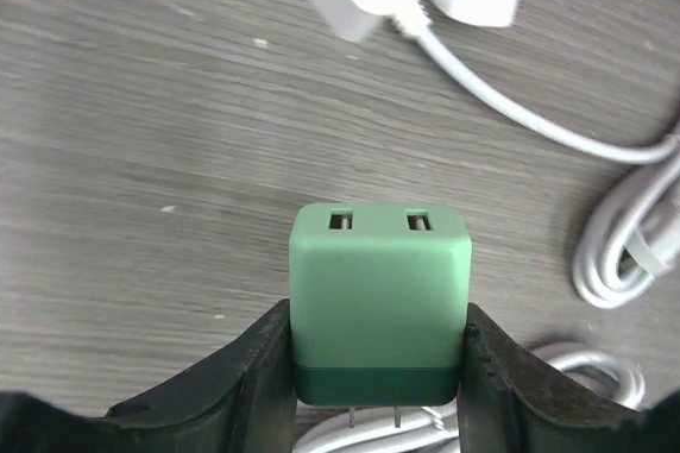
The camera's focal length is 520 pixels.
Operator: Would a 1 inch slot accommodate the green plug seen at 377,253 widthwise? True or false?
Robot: false
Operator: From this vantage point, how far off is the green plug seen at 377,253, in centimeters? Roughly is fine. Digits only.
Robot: 11
